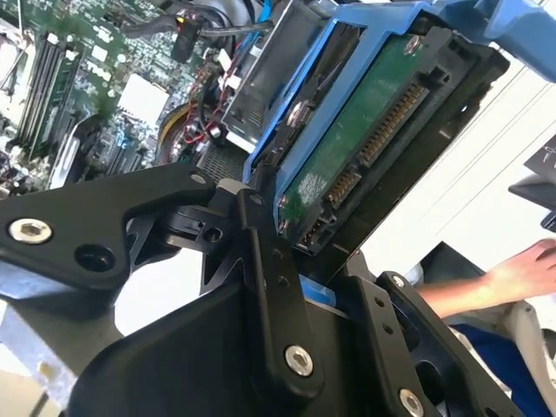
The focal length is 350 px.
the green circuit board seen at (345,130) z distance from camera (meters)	0.11
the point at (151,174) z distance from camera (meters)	0.10
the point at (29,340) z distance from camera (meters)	0.06
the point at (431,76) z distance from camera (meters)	0.09
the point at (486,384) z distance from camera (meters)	0.09
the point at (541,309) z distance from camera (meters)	1.01
